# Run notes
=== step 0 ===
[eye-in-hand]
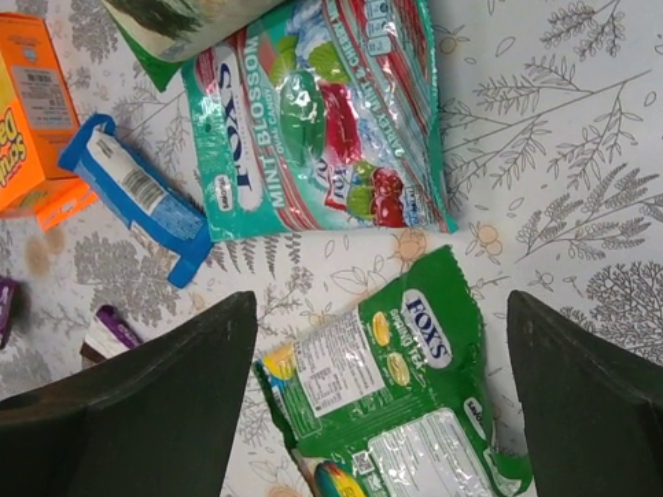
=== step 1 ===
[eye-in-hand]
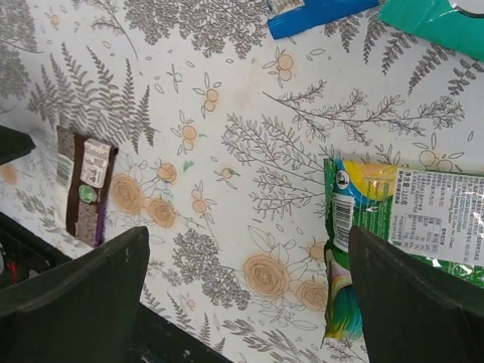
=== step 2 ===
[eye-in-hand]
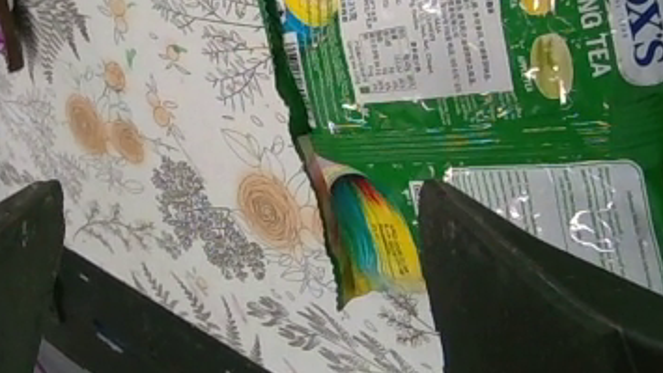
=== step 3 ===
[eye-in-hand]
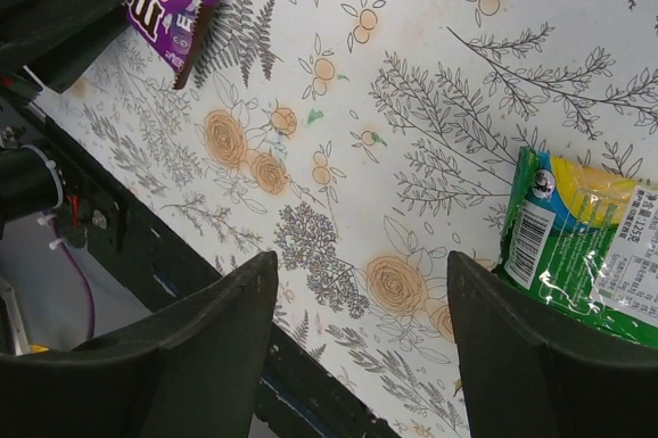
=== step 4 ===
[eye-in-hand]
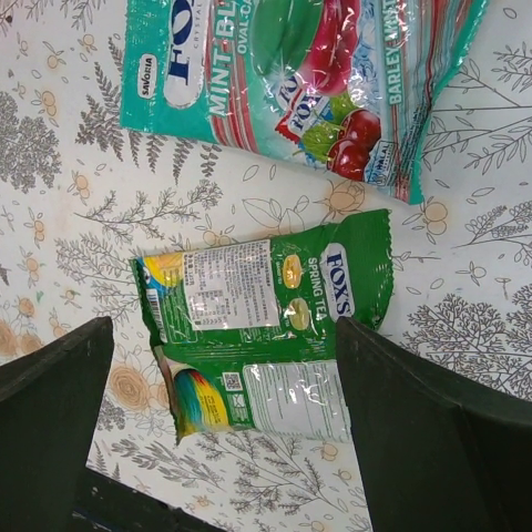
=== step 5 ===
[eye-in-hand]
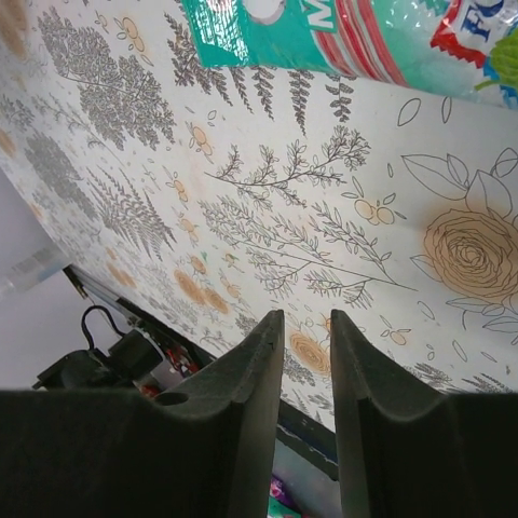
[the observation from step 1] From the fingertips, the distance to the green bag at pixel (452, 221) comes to 0.13 meters.
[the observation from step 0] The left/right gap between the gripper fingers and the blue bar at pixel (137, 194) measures 0.17 meters to the left.
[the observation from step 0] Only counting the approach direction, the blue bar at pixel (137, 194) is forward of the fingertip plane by 0.18 meters.
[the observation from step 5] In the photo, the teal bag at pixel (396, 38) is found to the right of the gripper.
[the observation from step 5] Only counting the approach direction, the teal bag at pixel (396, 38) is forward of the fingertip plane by 0.03 meters.
